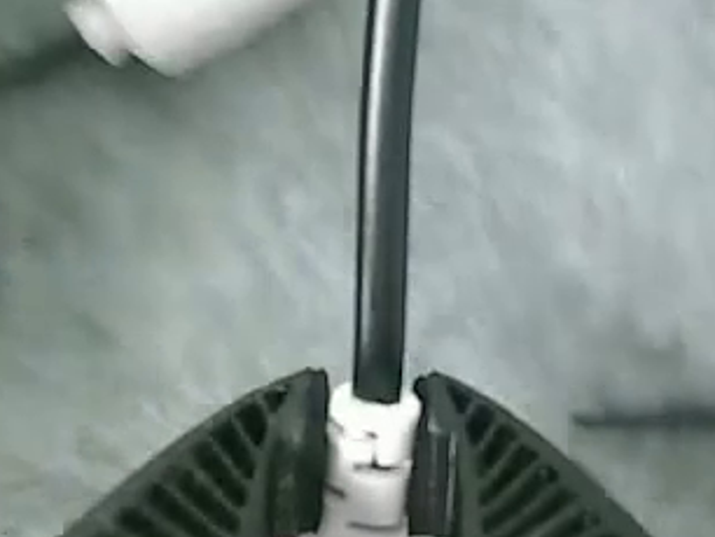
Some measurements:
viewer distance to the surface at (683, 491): 23.7 centimeters.
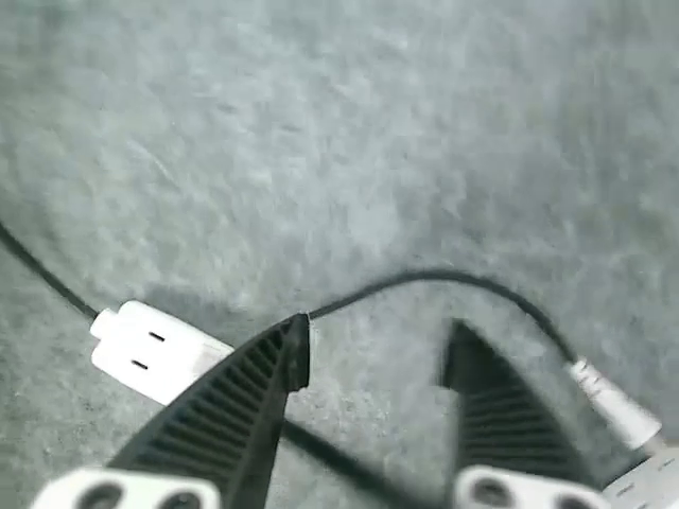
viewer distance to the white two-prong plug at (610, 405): 21.2 centimeters.
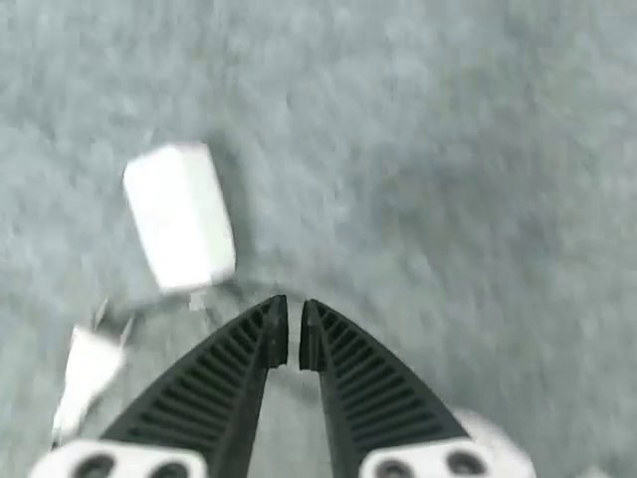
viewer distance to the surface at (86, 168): 18.8 centimeters.
